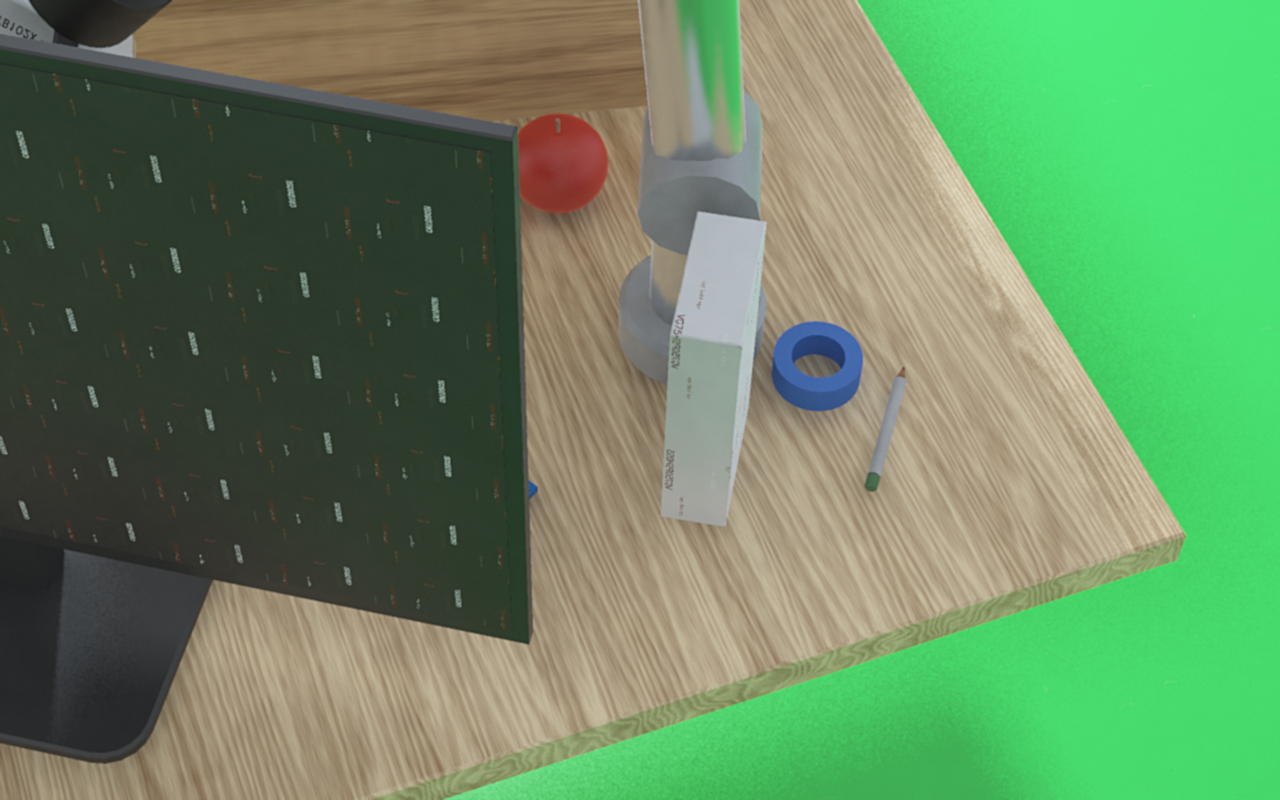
Q: Can you estimate how far the spot at pixel (1211, 642) is from the box at pixel (711, 367)?
[A] 6 ft
[B] 3 ft
A: [B] 3 ft
Q: What's nearer the camera in this picture, the spot at pixel (1211, 642) or the pen at pixel (885, 432)?
[A] the spot at pixel (1211, 642)
[B] the pen at pixel (885, 432)
A: [B] the pen at pixel (885, 432)
Q: From this vantage point, how far off is the box at pixel (711, 367)?
[A] 4 ft
[B] 13 ft
[C] 7 ft
A: [A] 4 ft
Q: How far is the spot at pixel (139, 706) from me, looking through this camera?
[A] 4 ft
[B] 8 ft
A: [A] 4 ft
Q: At what distance from the camera does the spot at pixel (6, 16) appear? [feet] Roughly is fine.
A: 4 ft
Q: Need to know how much deeper the spot at pixel (1189, 52) is than the spot at pixel (413, 41).
[A] 9 ft
[B] 15 ft
[C] 6 ft
[D] 4 ft
A: [D] 4 ft
Q: Depth reading at the spot at pixel (417, 778)?
[A] 2 ft
[B] 7 ft
[C] 4 ft
[D] 1 ft
A: [C] 4 ft
